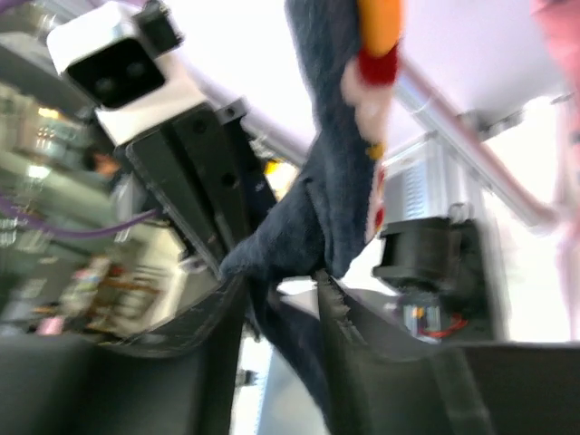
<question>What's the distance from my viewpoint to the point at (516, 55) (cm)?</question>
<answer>49.3 centimeters</answer>
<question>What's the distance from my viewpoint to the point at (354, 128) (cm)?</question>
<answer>10.9 centimeters</answer>
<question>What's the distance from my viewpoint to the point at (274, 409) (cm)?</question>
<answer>64.6 centimeters</answer>
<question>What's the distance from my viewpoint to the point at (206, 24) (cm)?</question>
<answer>52.7 centimeters</answer>
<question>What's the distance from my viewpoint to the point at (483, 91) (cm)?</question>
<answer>54.7 centimeters</answer>
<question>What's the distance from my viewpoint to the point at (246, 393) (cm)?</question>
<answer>73.3 centimeters</answer>
